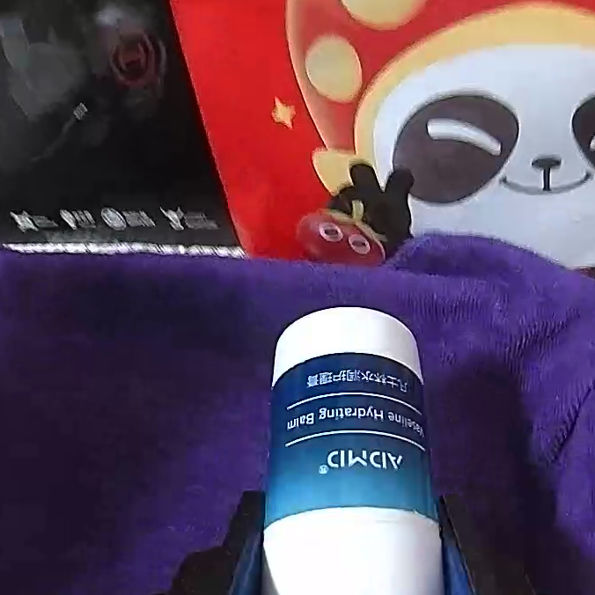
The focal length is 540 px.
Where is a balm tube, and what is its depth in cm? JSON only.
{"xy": [352, 552], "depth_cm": 8.9}
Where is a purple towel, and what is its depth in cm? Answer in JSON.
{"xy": [74, 433], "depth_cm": 18.1}
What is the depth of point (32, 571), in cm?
15.2
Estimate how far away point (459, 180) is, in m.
0.161
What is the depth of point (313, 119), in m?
0.158
